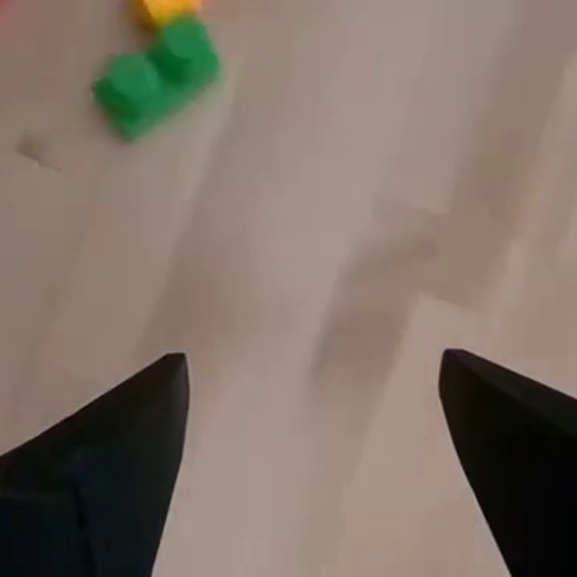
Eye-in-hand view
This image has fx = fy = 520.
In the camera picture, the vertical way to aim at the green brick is up.
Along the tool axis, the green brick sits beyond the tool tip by 6.7 inches.
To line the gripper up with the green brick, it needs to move 2.5 inches left.
